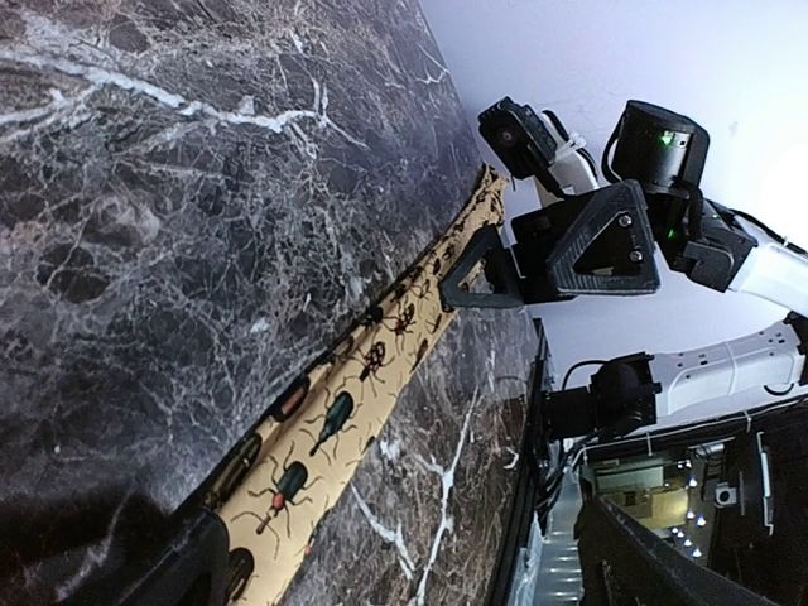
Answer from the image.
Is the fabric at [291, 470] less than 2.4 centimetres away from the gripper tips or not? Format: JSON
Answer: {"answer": false}
